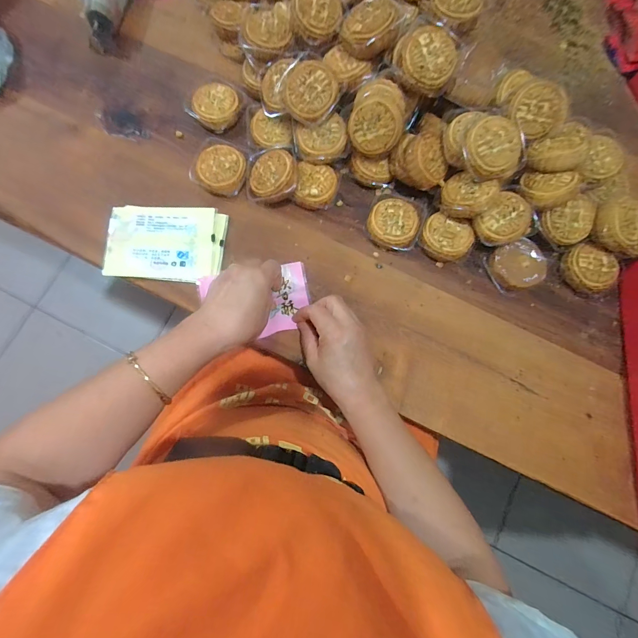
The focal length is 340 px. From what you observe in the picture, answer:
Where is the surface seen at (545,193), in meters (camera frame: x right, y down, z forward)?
(0.285, -0.159, 0.428)

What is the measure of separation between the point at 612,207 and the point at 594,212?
0.060 ft

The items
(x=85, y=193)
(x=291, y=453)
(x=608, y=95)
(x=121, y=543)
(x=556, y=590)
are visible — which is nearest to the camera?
(x=121, y=543)

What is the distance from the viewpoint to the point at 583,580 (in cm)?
90.1

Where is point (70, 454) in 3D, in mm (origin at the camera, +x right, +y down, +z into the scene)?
(-196, 107, 269)

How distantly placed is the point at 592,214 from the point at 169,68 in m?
0.64

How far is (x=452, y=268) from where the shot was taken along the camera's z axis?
0.47m

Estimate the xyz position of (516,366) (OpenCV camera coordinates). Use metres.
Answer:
(0.261, 0.063, 0.451)

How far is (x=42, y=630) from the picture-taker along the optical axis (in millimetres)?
129

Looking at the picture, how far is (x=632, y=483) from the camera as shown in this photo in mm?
418

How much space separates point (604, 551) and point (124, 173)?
4.298ft

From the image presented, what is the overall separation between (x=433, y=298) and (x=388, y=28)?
13.05 inches

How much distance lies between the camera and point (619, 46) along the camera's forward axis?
547mm

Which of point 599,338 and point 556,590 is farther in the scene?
point 556,590

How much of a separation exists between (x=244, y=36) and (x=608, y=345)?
2.077 feet

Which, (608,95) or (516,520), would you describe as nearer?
(608,95)

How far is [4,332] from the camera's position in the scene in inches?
50.65

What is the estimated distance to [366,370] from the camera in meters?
0.40

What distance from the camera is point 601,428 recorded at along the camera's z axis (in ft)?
1.43

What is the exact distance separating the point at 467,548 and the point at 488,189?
0.40 metres

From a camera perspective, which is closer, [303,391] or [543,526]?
[303,391]

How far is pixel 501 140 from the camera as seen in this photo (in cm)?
39.3

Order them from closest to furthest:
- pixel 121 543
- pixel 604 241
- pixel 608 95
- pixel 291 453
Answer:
pixel 121 543 < pixel 291 453 < pixel 604 241 < pixel 608 95
